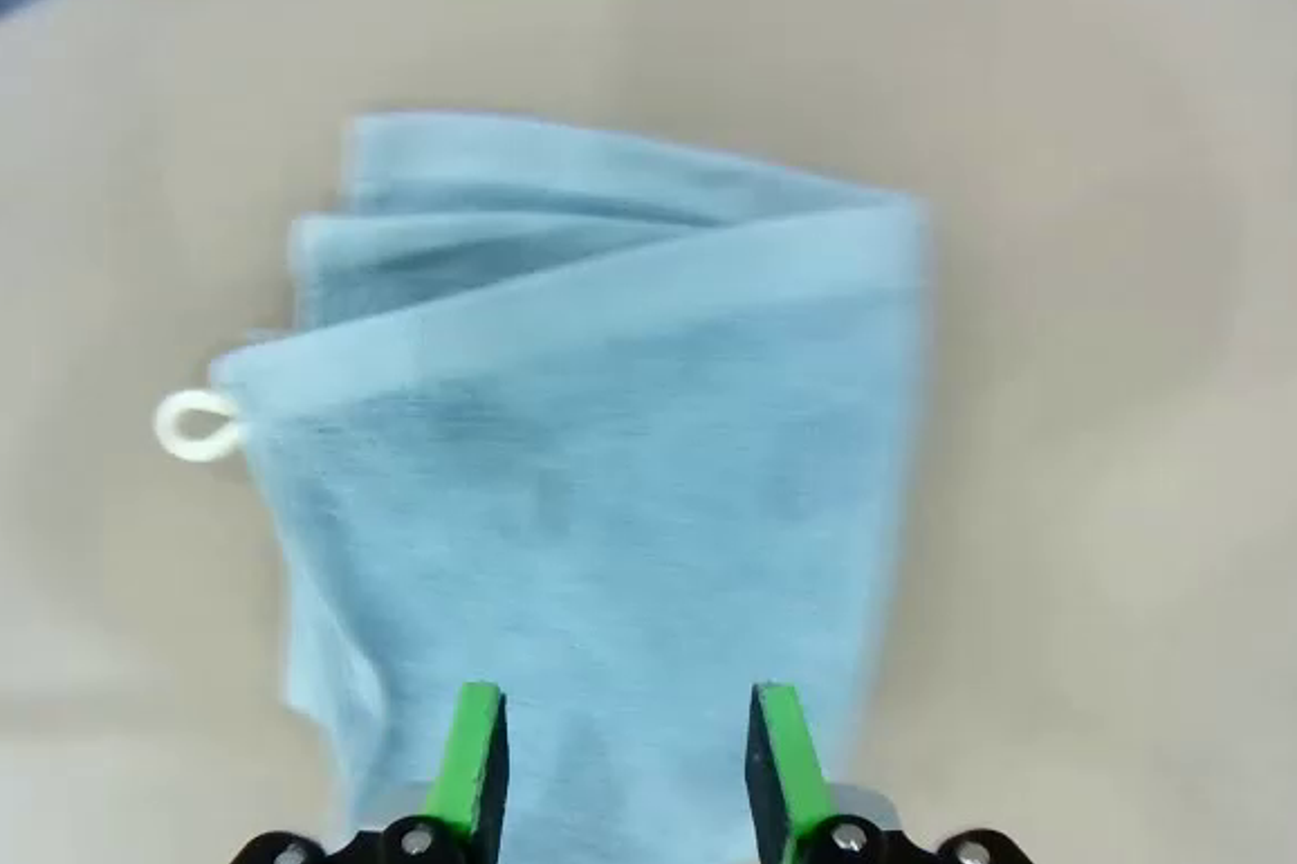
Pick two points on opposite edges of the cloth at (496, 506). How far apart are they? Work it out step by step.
Actual size ≈ 16.8 cm
Endpoints: (254, 469), (888, 568)
Size in the image = sqrt((888 - 254)^2 + (568 - 469)^2) = 642 px
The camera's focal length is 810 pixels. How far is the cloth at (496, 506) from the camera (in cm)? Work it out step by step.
Distance from the camera = focal length * actual size / size in the image = 810 * 16.8 / 642 = 21.2 cm
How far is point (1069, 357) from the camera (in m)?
0.208
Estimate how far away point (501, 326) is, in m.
0.186
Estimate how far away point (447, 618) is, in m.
0.217
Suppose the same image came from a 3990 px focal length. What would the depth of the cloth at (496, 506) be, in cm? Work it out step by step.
Distance from the camera = focal length * actual size / size in the image = 3990 * 16.8 / 642 = 104.4 cm
